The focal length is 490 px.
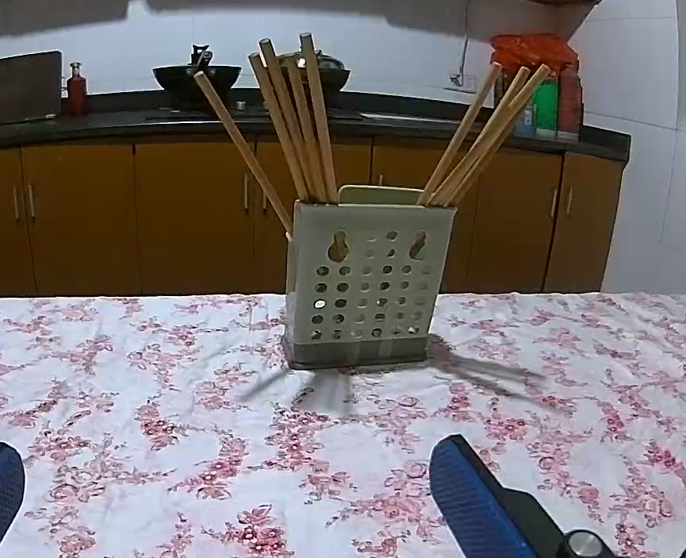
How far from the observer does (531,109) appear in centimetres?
193.6

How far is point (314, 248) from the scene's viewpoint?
36.8cm

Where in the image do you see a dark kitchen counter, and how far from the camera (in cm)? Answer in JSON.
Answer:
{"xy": [71, 124], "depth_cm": 140.2}

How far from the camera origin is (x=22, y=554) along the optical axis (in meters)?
0.185

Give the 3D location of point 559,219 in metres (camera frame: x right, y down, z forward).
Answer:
(0.876, -0.238, 1.815)

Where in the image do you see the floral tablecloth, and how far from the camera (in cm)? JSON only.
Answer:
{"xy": [150, 461], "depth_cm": 27.7}

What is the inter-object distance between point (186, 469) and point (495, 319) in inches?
15.35

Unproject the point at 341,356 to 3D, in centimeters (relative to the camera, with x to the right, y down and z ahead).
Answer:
(-0.1, 6.6, 41.7)

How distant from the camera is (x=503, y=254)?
180.8 cm

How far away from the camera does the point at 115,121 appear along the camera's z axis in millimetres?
1438

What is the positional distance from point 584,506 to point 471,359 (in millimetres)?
198

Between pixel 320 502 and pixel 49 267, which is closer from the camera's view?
pixel 320 502

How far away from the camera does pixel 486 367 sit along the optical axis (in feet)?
1.450

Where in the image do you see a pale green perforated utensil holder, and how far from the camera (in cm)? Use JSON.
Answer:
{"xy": [365, 284], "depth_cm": 39.7}

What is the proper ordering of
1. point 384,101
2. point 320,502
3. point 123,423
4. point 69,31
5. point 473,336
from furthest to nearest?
point 384,101, point 69,31, point 473,336, point 123,423, point 320,502

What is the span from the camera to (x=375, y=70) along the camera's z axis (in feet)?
6.549

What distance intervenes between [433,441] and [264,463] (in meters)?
0.120

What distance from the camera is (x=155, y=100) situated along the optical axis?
70.74 inches

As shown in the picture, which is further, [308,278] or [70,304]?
[70,304]

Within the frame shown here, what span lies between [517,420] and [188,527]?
26.2 centimetres
